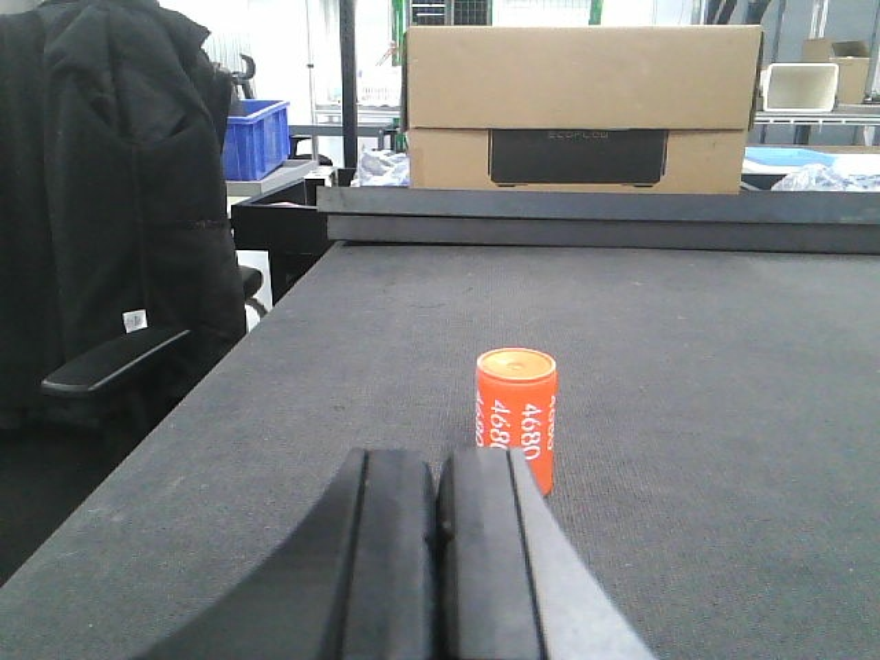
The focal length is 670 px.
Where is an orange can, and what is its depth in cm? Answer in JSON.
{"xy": [514, 377], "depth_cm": 36.3}
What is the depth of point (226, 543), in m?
0.355
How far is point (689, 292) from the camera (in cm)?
75.2
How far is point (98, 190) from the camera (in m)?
0.967
